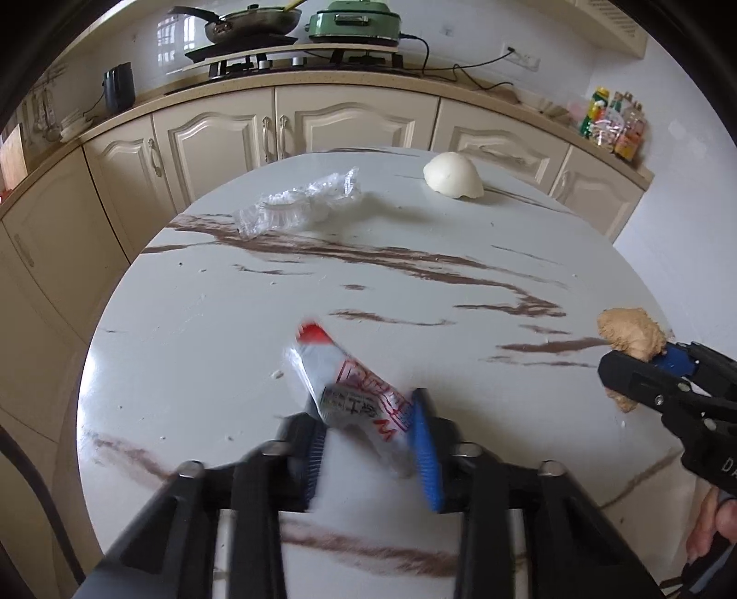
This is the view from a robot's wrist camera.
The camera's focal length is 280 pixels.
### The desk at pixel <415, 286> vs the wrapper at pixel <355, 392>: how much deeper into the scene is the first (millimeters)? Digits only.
71

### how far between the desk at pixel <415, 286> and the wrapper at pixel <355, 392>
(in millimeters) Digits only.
93

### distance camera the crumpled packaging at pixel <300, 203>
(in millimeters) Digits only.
175

